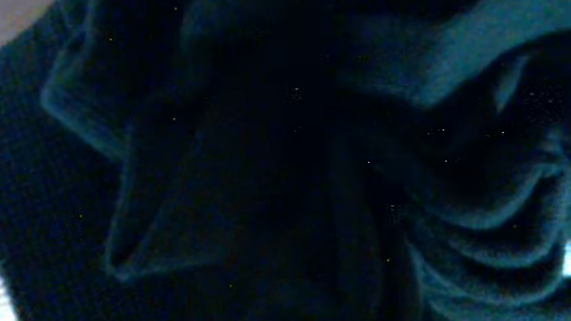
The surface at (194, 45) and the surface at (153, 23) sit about 0.010 metres from each other.
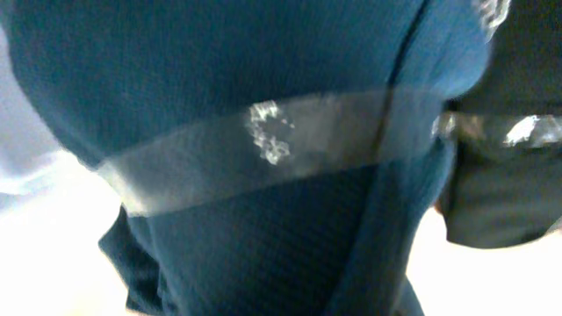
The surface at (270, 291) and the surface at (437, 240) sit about 0.238 metres from each other.
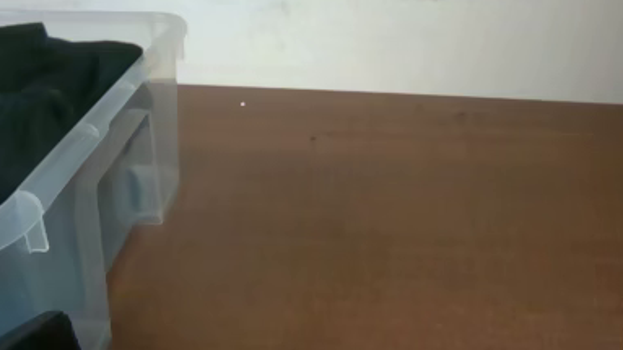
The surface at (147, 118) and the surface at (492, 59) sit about 0.408 metres from each other.
